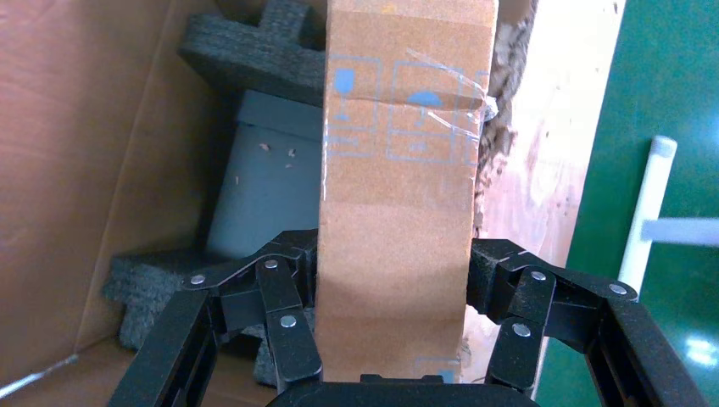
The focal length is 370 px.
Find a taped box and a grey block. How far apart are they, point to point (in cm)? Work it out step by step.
Taped box: pixel (408, 46), depth ≈ 11.9 cm
Grey block: pixel (246, 57), depth ≈ 34.2 cm
Difference across the image ≈ 15.0 cm
Depth difference = 34.2 − 11.9 = 22.3 cm
Total distance = √(difference across the image² + depth difference²) = √(15.0² + 22.3²) = 26.9 cm
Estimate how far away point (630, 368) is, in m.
0.082
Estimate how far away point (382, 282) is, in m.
0.126
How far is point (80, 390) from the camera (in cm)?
29.9
